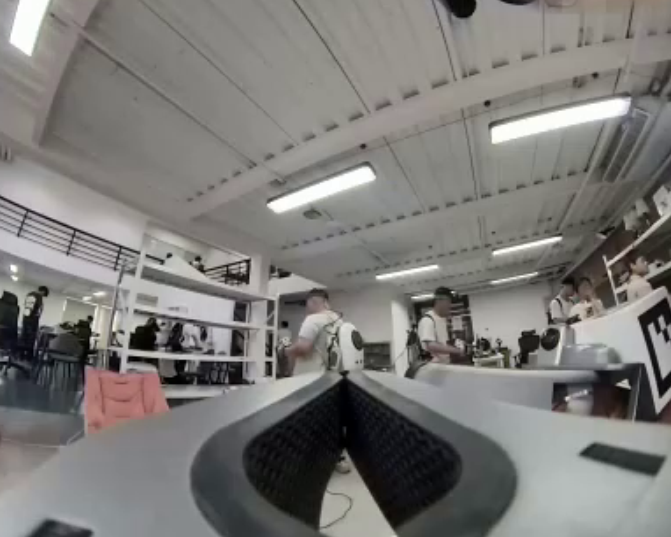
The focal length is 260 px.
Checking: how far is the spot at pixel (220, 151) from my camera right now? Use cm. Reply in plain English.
From the viewpoint of this photo, the spot at pixel (220, 151) is 237.9 cm away.
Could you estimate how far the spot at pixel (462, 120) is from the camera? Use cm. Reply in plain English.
From the lens, the spot at pixel (462, 120) is about 200.3 cm away.
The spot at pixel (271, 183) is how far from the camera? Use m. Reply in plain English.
The z-distance from the camera to the spot at pixel (271, 183) is 2.953 m.
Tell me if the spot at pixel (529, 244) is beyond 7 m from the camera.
No
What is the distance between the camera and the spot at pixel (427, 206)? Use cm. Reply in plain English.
From the viewpoint of this photo, the spot at pixel (427, 206) is 350.3 cm away.
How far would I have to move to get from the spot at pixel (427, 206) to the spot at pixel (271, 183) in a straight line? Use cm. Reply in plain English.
The spot at pixel (427, 206) and the spot at pixel (271, 183) sit about 213.0 cm from each other.
